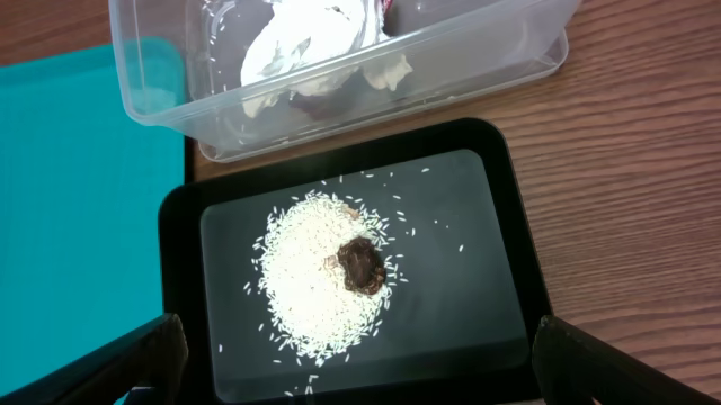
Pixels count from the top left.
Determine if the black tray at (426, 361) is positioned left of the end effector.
No
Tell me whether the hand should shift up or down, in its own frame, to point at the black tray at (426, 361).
Down
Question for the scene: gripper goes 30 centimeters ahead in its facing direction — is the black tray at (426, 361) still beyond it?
No
